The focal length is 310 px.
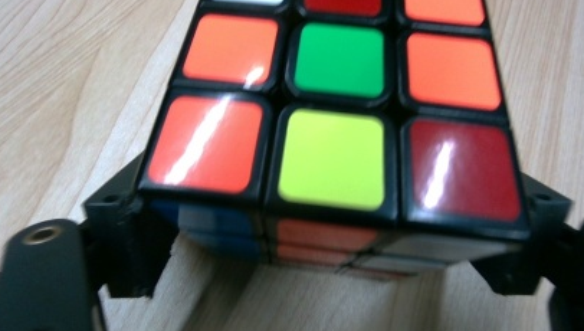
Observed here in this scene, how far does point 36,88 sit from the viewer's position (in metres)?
0.119

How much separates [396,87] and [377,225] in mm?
27

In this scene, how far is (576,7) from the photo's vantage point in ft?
0.484

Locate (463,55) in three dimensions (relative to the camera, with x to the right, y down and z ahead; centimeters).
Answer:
(3.5, -2.2, 6.3)

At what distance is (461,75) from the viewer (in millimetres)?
61

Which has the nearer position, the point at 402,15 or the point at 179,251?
the point at 402,15

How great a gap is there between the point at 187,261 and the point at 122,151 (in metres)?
0.046

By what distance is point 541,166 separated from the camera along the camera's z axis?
11.1cm

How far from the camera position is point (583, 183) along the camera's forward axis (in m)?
0.108

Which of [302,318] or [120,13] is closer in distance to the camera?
[302,318]

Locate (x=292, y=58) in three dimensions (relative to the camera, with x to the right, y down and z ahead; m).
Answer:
(0.000, -0.022, 0.063)

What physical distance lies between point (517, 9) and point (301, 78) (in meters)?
0.146

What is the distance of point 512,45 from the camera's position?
0.447 ft

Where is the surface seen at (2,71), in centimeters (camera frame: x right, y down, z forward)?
(-11.5, -3.7, 12.2)

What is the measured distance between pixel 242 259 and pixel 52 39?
0.408 feet

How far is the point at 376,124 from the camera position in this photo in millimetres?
58

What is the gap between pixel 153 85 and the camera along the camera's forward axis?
12.1 cm

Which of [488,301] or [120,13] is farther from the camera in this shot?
[120,13]

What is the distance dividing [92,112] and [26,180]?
0.031 m

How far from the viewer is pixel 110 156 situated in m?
0.108

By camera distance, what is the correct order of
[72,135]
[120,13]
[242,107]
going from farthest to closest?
[120,13]
[72,135]
[242,107]

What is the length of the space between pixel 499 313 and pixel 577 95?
0.313 ft

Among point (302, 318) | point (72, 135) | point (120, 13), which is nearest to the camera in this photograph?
point (302, 318)
